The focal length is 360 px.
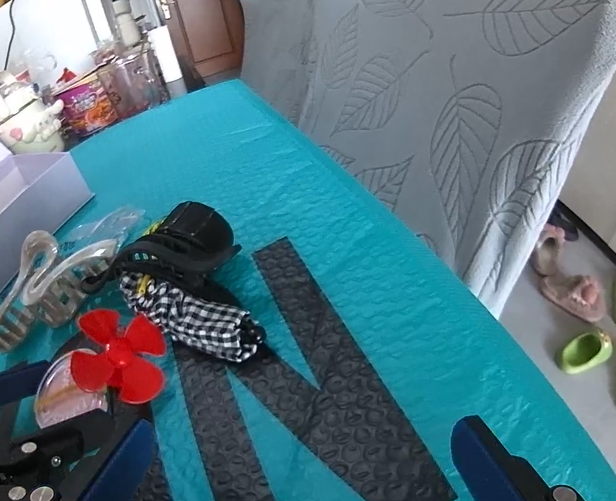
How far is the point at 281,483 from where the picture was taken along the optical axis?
0.386ft

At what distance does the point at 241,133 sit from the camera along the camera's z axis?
1.126 feet

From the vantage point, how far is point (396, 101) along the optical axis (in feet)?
1.268

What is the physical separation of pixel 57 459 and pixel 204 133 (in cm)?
33.3

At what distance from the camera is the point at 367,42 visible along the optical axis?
16.04 inches

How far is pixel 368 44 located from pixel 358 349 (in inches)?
15.98

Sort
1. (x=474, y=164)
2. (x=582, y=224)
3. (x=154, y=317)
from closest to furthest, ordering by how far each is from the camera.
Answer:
(x=154, y=317) < (x=474, y=164) < (x=582, y=224)

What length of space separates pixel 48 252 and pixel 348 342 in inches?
8.32

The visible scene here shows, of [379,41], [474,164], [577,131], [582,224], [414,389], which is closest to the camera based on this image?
[414,389]

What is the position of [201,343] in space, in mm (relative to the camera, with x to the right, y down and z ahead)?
(-51, 43, 162)

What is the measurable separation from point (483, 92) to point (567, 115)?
0.296ft

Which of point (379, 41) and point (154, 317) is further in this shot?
point (379, 41)

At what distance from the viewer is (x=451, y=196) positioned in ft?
1.109

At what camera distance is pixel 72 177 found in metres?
0.305

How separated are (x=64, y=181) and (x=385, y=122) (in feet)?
1.162

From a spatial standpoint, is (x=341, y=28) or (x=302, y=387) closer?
(x=302, y=387)

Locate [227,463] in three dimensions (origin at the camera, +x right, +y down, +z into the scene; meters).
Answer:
(-0.034, 0.087, 0.128)

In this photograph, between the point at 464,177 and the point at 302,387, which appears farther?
the point at 464,177

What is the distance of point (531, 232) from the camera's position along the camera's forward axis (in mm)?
281

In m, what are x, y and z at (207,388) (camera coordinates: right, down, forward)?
(-0.048, 0.064, 0.157)

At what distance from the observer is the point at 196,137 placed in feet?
1.187

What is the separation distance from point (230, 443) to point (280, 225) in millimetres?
138

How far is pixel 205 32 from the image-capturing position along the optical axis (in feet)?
10.828
